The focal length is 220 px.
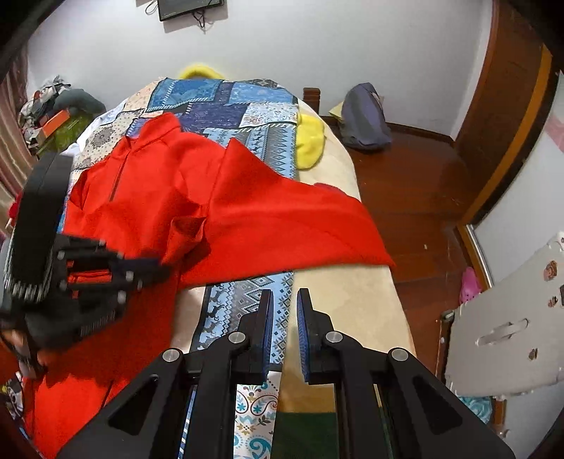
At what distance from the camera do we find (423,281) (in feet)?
2.594

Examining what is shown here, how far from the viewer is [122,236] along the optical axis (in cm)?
25.0

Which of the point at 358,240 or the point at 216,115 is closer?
the point at 358,240

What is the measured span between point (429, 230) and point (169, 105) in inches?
49.92

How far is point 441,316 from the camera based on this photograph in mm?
683

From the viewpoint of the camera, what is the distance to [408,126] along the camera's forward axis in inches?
56.48

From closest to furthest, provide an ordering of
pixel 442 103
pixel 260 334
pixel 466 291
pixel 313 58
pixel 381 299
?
pixel 260 334 → pixel 381 299 → pixel 466 291 → pixel 313 58 → pixel 442 103

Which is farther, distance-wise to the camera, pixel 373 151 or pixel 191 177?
pixel 373 151

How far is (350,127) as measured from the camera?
1.222 metres

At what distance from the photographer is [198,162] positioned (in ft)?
1.017

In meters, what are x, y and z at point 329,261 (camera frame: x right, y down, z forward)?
(0.047, 0.025, 0.223)

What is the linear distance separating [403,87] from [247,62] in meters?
1.135

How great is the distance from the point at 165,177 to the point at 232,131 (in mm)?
179

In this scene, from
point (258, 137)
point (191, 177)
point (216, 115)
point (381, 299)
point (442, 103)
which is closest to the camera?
point (381, 299)

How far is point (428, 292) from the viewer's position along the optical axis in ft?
2.494

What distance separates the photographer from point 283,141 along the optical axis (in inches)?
14.60

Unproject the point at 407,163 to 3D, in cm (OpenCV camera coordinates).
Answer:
(84.7, -50.7, 124.7)

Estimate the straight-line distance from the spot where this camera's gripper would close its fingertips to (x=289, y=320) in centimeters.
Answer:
7.3

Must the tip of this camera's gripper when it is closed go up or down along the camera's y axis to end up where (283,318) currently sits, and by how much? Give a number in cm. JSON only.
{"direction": "down", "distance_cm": 3.8}

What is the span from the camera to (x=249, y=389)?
0.145 metres

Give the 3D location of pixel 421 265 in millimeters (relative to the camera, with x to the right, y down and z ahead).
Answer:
(625, 127, 833)

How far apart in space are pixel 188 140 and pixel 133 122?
1.437ft

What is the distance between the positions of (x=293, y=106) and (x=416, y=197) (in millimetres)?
969

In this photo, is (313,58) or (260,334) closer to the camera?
(260,334)

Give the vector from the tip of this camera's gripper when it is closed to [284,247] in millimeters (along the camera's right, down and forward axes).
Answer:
(0, -26, 91)

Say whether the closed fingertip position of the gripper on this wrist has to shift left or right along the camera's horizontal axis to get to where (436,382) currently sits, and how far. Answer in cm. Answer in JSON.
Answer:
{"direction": "right", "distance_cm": 4.8}

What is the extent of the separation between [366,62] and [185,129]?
1.373m
